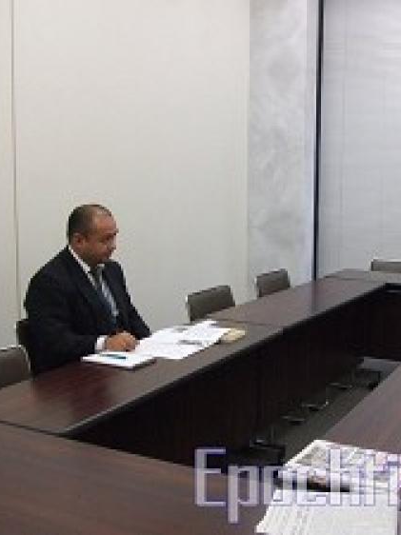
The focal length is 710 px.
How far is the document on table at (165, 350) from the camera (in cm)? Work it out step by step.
Opposite edges: (137, 345), (199, 352)
Real size ≈ 24.9 cm
Apparent size = √((199 - 137)² + (352 - 345)²) = 62 px
Distance from the camera = focal length · real size / apparent size = 710 · 24.9 / 62 = 285.1 cm
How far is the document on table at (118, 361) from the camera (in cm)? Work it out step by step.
Opposite edges: (81, 359), (154, 361)
Real size ≈ 27.3 cm
Apparent size = √((154 - 81)² + (361 - 359)²) = 73 px
Distance from the camera = focal length · real size / apparent size = 710 · 27.3 / 73 = 265.5 cm
